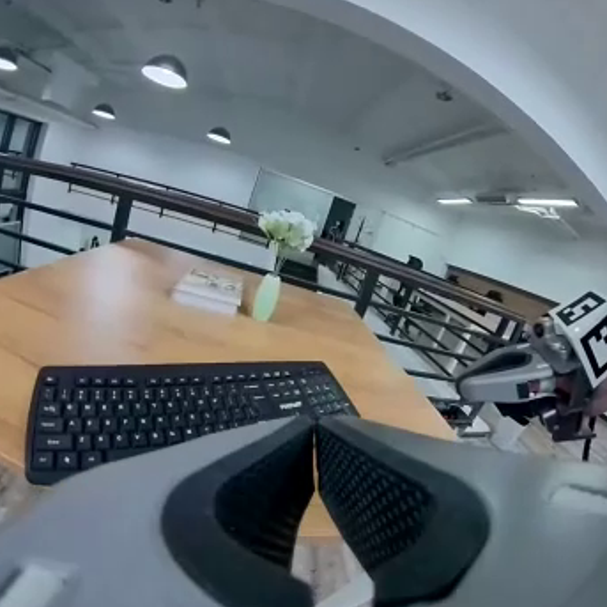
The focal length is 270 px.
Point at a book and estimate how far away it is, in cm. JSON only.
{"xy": [202, 291], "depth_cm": 66.7}
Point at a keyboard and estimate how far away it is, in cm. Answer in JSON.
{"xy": [92, 416], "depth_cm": 22.5}
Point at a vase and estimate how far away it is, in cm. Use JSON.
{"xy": [266, 299], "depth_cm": 69.0}
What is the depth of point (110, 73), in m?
3.544
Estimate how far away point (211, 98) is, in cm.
464.0
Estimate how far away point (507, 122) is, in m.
1.409
